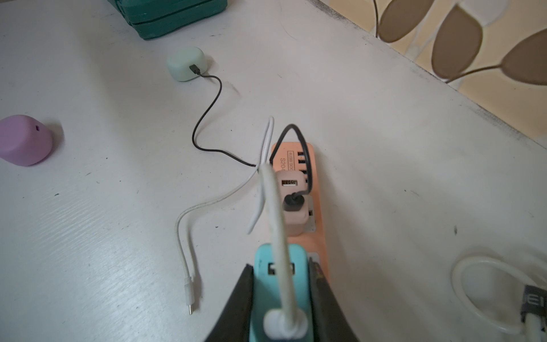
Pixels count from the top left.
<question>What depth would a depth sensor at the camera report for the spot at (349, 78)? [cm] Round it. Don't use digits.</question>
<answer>thirty-three centimetres</answer>
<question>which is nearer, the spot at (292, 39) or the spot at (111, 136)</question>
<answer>the spot at (111, 136)</answer>
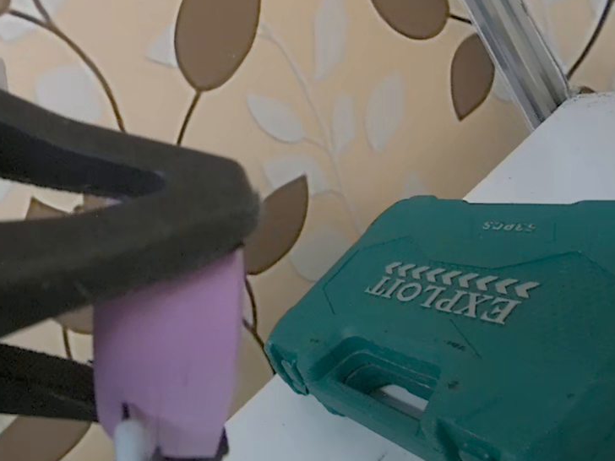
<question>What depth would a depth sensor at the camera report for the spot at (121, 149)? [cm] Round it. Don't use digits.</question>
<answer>eleven centimetres</answer>
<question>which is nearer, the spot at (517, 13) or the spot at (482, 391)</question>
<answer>the spot at (482, 391)</answer>
